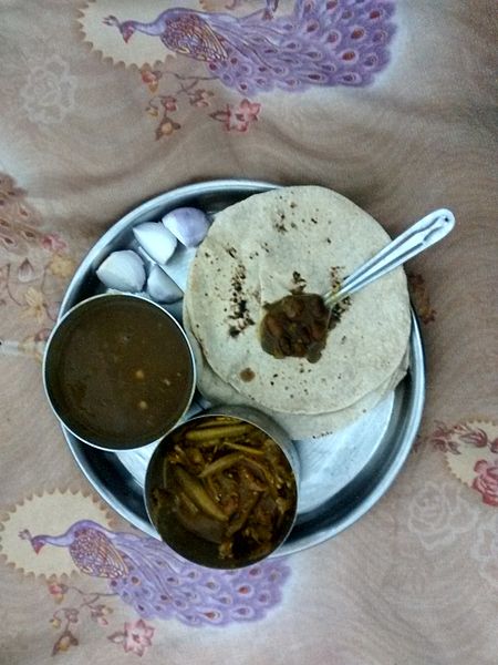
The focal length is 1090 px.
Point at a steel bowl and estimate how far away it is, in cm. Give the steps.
Location: (186, 534)
Endpoints: (172, 548), (273, 422)
Size in the image = √((273 - 172)² + (548 - 422)²) = 161 px
Physical size ≈ 11.6 cm
Depth = focal length × physical size / size in the image = 1090 × 11.6 / 161 = 78.5 cm
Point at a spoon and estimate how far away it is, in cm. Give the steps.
Location: (395, 253)
Endpoints: (325, 303), (453, 214)
Size in the image = √((453 - 325)² + (303 - 214)²) = 156 px
Physical size ≈ 10.7 cm
Depth = focal length × physical size / size in the image = 1090 × 10.7 / 156 = 74.8 cm
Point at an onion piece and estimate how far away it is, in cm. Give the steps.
Location: (122, 272)
Endpoints: (99, 267), (144, 275)
Size in the image = √((144 - 99)² + (275 - 267)²) = 46 px
Physical size ≈ 3.4 cm
Depth = focal length × physical size / size in the image = 1090 × 3.4 / 46 = 80.6 cm
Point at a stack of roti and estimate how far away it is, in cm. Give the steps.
Location: (272, 273)
Endpoints: (255, 195), (339, 428)
Size in the image = √((339 - 255)² + (428 - 195)²) = 248 px
Physical size ≈ 17.8 cm
Depth = focal length × physical size / size in the image = 1090 × 17.8 / 248 = 78.2 cm
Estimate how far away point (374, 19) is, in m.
0.790
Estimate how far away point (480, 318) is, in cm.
81.6
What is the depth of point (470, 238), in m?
0.809
